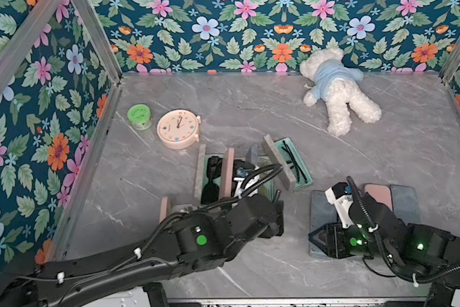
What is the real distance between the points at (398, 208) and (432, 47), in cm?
59.2
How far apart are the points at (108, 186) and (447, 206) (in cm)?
92.2
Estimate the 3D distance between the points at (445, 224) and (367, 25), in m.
0.624
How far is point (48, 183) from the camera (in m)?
0.904
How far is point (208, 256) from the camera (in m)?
0.525
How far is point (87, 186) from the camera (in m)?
0.979
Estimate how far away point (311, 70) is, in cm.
114.8
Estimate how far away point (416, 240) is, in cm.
58.6
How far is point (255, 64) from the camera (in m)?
1.231
